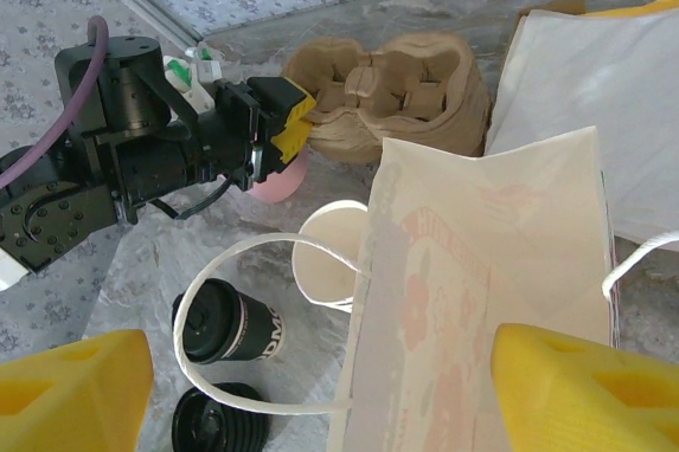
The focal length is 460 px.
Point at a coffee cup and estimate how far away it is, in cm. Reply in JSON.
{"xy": [229, 327], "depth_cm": 47.1}
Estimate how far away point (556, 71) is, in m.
0.464
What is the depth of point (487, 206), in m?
0.305
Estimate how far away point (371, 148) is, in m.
0.532
